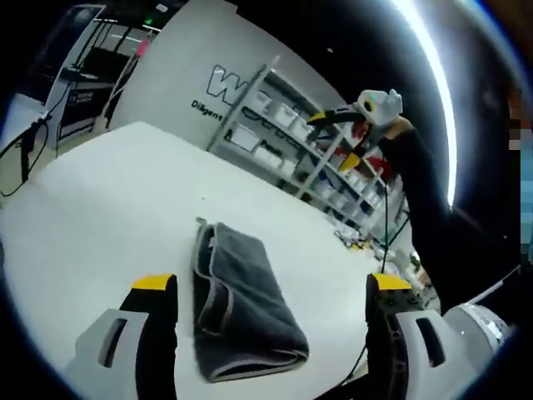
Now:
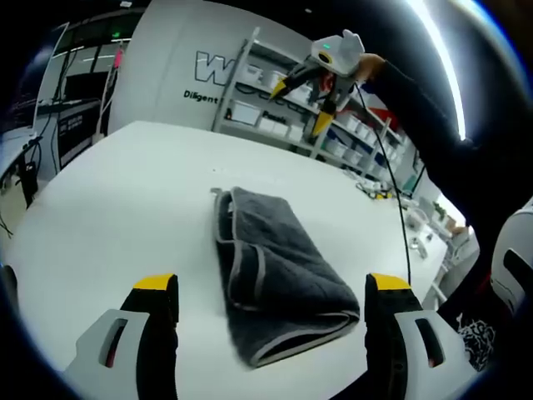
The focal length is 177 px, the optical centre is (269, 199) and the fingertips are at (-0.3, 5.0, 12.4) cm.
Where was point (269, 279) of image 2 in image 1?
[235, 315]
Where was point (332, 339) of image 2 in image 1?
[282, 371]
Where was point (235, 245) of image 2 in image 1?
[210, 281]
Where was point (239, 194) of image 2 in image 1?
[221, 230]
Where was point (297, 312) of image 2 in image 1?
[255, 344]
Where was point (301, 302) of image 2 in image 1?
[259, 338]
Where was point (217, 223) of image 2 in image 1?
[197, 255]
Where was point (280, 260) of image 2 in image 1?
[246, 302]
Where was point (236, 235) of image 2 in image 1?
[212, 270]
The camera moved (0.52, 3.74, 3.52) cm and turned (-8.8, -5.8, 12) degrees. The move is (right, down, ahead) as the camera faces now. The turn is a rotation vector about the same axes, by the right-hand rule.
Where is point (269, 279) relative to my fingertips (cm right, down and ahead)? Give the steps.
In image 1: (235, 315)
Lens distortion: too large to triangulate
Estimated depth: about 17.1 cm
Right of the camera: about 0.0 cm
Down from the camera: about 8.3 cm
From the fingertips = (right, down, depth) - fingertips = (0.0, 8.3, 17.1) - (-0.3, 5.0, 12.4) = (0.3, 3.3, 4.7) cm
Between the fingers? no
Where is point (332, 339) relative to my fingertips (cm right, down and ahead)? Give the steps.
In image 1: (282, 371)
Lens distortion: too large to triangulate
Estimated depth: about 17.7 cm
Right of the camera: about 8.9 cm
Down from the camera: about 19.7 cm
From the fingertips = (right, down, depth) - fingertips = (8.9, 19.7, 17.7) - (-0.3, 5.0, 12.4) = (9.2, 14.7, 5.3) cm
Between the fingers? no
